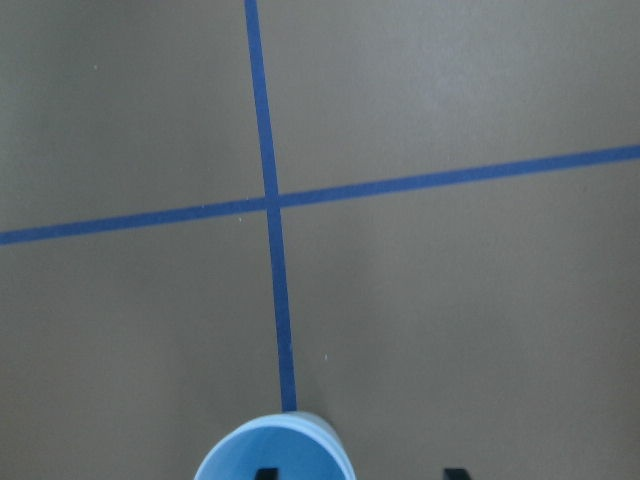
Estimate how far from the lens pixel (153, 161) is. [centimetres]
about 35 centimeters
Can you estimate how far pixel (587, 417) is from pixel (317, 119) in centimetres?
about 27 centimeters
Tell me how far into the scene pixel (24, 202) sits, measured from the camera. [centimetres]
about 35 centimeters
